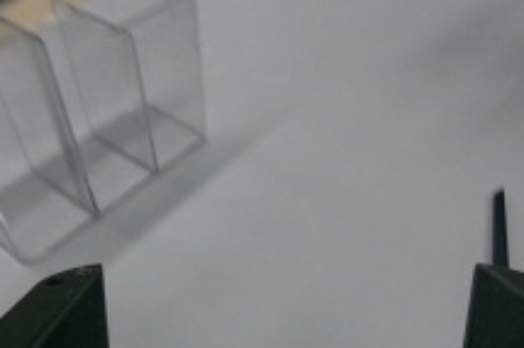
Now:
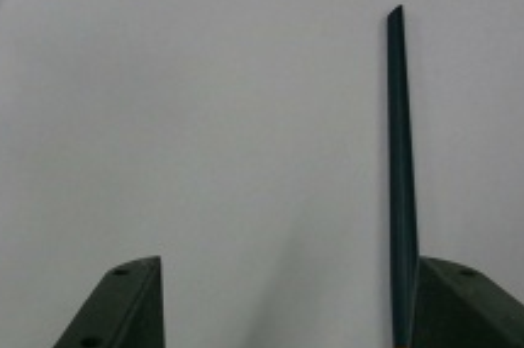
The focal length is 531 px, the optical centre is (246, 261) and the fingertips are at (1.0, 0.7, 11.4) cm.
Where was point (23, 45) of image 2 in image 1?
[263, 166]
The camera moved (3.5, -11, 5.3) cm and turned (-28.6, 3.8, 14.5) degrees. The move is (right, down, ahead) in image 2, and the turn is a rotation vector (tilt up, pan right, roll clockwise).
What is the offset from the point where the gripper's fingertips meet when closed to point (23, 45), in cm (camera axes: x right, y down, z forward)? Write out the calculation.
Same point in image 1: (263, 166)
Lens distortion: small
With the camera's turn undone = (263, 166) rotated by (28.6, -3.8, -14.5) degrees = (156, -159)
Parallax in y = -159 - 45 = -204 px
Pixels from centre = -159 - 261 = -420 px
Depth = (focal length * move down - pixels from centre * move ahead) / parallax = (531 * (-11) - (-420) * 5.3) / (-204) = (-5841 - (-2226)) / (-204) = -3615 / (-204) = 17.7 cm
Right of the camera = (x - centre x) * depth / focal length = (23 - 246) * 17.7 / 531 = -7.4 cm
Down from the camera = (y - centre y) * depth / focal length = (45 - 261) * 17.7 / 531 = -7.2 cm
From the fingertips = (right, down, depth) - fingertips = (-7.4, -7.2, 17.7) - (1.0, 0.7, 11.4) = (-8.4, -7.9, 6.3) cm
If I closed now, would that point be between the fingertips? no
